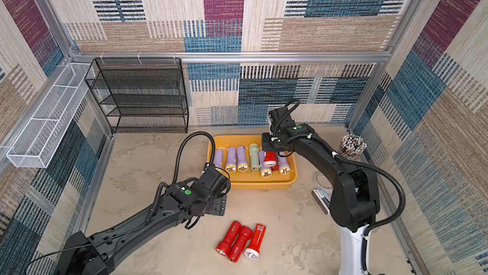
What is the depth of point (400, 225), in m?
0.94
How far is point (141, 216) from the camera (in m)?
0.50
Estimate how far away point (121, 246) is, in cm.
44.8
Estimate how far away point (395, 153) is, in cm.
95.7
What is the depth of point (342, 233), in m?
0.61
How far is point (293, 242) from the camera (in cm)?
87.6
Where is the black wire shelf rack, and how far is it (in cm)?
(137, 95), 111.6 cm
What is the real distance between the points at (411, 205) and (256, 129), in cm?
68.1
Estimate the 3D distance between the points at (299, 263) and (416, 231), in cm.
42.3
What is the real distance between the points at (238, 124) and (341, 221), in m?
0.76
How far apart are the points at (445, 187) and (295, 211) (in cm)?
45.2
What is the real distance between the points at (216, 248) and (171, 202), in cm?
38.2
